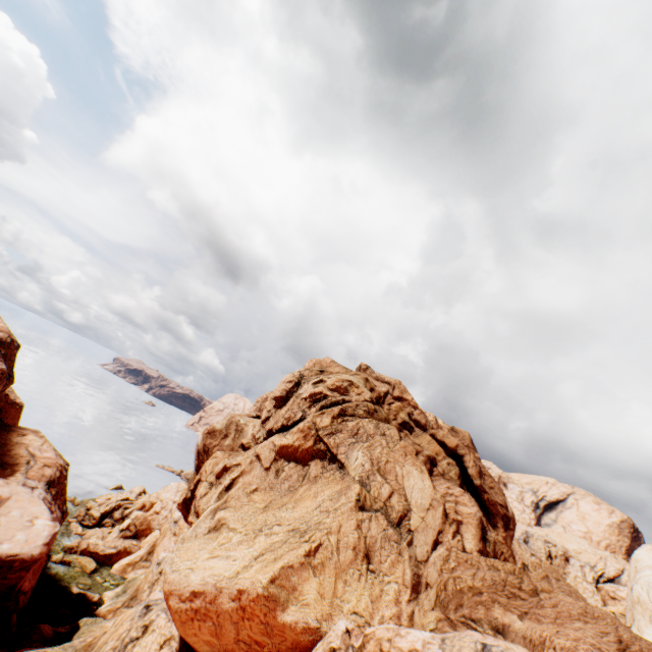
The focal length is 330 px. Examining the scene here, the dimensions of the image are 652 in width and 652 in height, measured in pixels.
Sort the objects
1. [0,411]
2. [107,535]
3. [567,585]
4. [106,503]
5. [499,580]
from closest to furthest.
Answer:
[499,580], [567,585], [0,411], [107,535], [106,503]

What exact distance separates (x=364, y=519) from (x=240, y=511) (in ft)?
31.9

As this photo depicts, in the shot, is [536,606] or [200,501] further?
[200,501]

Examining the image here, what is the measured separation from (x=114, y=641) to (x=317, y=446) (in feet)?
61.7

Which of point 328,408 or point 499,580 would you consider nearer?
point 499,580

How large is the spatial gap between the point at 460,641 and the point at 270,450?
18454 millimetres

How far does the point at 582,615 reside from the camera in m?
19.5

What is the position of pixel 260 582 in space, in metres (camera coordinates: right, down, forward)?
(-4.13, 16.10, 20.48)

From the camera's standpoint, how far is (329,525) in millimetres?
24141

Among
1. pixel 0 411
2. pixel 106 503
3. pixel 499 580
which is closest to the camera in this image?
pixel 499 580

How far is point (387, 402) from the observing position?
38.2 meters

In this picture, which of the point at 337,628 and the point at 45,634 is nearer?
the point at 337,628

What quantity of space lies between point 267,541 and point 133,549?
1468 inches

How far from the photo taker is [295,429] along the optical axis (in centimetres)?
3081

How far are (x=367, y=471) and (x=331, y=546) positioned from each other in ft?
22.8

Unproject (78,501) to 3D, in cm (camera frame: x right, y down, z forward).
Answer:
(-4341, 3088, 5728)

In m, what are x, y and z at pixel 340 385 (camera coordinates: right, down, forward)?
(1.57, 6.35, 34.75)

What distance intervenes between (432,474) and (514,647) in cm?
1576

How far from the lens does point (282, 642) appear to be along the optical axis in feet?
66.1

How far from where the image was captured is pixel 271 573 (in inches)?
829

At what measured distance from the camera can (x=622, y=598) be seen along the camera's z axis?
75.7 meters

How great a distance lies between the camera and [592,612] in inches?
787

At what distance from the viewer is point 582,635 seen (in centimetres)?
1775
